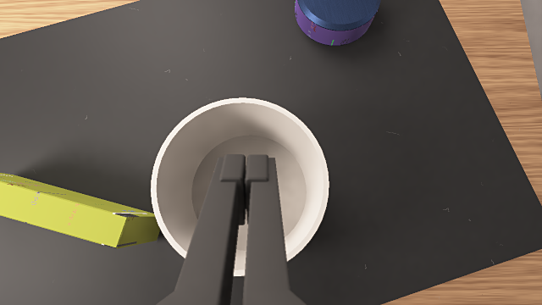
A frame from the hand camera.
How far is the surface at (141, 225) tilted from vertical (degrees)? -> About 0 deg.
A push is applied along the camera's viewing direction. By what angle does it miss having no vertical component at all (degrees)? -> About 78 deg.
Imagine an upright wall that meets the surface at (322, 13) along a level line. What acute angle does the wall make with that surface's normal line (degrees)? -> About 0 deg.
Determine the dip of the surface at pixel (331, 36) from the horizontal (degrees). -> About 90 deg.
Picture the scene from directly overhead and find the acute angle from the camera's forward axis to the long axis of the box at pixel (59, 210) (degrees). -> About 73 deg.
